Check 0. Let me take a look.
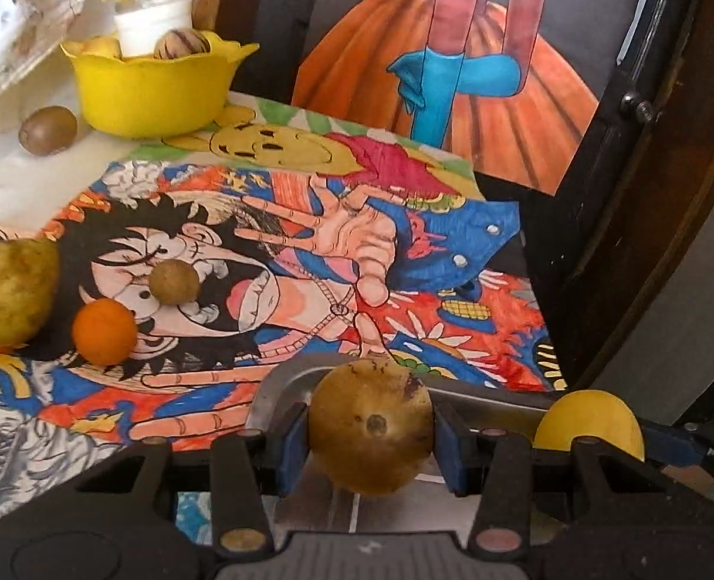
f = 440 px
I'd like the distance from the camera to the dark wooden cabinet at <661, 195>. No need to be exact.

69 cm.

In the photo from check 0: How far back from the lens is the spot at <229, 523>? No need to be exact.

6 cm.

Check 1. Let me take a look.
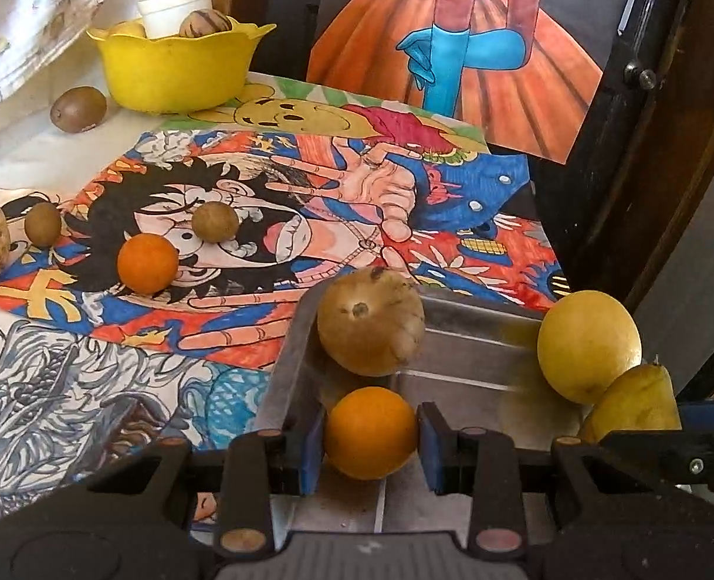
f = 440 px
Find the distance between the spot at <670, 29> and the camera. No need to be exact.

63 cm.

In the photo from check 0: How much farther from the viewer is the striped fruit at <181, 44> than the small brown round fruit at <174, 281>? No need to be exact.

10 cm.

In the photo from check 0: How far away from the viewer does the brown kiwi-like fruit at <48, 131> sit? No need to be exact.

32 cm.

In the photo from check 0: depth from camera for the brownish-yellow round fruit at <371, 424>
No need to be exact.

14 cm.

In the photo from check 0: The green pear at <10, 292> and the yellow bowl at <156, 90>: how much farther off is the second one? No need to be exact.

19 cm.

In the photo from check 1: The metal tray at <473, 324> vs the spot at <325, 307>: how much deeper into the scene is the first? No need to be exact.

4 cm.

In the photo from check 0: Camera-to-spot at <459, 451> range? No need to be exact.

11 cm.

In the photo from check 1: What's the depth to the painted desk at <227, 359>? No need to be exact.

19 cm.

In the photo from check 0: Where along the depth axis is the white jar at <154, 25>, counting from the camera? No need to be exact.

32 cm.

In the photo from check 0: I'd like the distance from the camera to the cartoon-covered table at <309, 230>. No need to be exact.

32 cm.

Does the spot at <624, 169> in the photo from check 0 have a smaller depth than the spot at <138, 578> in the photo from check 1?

No.

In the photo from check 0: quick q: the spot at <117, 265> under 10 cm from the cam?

No.

